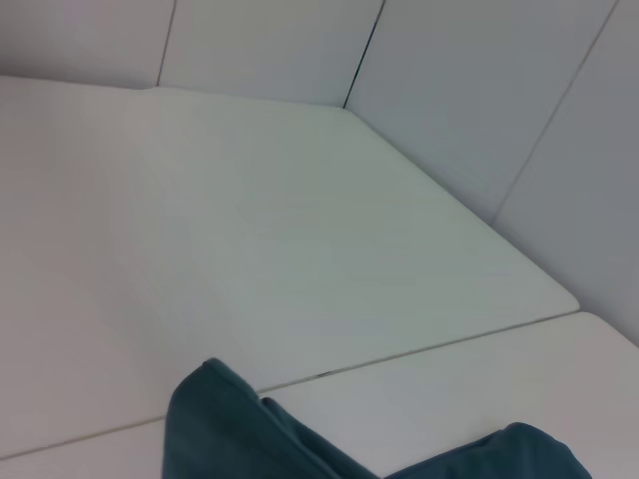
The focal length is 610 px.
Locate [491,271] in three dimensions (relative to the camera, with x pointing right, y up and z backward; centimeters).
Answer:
(24.1, -3.8, -82.6)

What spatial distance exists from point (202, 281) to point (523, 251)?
54.3cm

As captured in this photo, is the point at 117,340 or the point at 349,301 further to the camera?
the point at 349,301

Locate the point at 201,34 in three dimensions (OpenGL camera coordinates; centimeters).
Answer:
(-17.0, 31.9, -93.1)

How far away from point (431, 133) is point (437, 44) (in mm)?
145

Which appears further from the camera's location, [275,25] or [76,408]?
[275,25]

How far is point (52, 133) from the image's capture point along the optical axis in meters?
0.726

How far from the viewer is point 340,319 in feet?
2.025

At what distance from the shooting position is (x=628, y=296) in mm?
813

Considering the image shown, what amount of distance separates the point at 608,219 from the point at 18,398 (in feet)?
2.421

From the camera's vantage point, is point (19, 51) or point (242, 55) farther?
point (242, 55)

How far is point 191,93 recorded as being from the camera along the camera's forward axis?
0.975 m

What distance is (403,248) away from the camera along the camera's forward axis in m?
0.793

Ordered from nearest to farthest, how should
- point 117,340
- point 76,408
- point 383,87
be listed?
point 76,408
point 117,340
point 383,87

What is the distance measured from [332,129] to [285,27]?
0.185m

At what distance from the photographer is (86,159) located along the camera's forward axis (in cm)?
70.4

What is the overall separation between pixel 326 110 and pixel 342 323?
2.036 feet

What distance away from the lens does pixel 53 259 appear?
54.4cm

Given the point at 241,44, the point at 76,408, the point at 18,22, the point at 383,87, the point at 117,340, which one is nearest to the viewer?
the point at 76,408

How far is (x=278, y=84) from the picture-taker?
3.508 ft

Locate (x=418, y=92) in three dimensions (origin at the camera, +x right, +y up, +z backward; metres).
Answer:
(0.183, 0.263, -1.056)

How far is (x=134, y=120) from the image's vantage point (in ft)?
2.726

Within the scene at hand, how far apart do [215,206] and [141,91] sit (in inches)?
12.13
